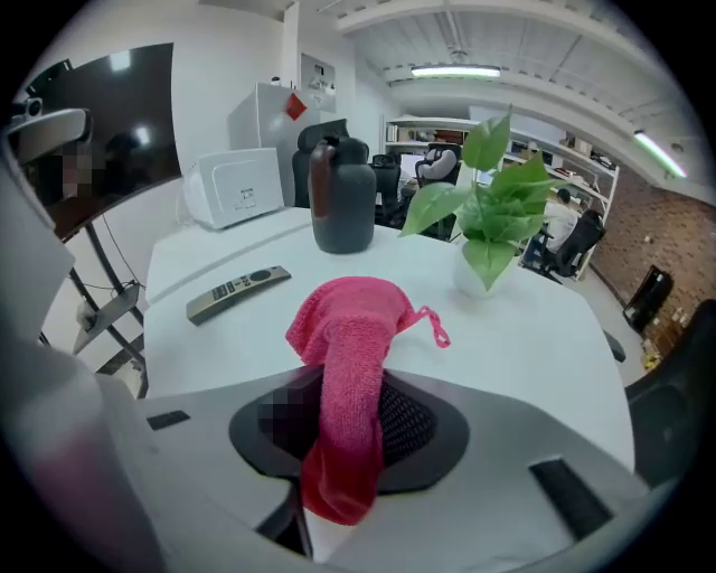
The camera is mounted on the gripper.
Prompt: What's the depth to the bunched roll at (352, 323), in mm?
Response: 95mm

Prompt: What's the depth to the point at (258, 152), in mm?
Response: 465mm

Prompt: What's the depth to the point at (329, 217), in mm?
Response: 293mm

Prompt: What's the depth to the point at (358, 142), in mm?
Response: 244mm

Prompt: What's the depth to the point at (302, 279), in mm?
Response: 275mm

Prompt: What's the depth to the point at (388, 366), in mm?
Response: 156mm

